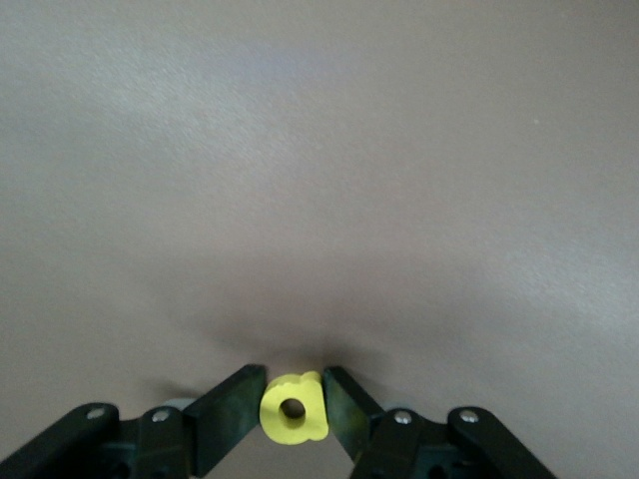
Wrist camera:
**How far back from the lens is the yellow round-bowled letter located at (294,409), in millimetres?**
152 mm

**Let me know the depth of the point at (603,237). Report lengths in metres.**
0.153 m

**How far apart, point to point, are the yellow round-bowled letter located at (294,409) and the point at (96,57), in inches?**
6.1 in

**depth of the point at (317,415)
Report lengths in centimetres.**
14.3 cm

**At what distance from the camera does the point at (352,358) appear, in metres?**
0.154 m

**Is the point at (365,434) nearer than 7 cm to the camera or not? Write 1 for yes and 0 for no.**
0

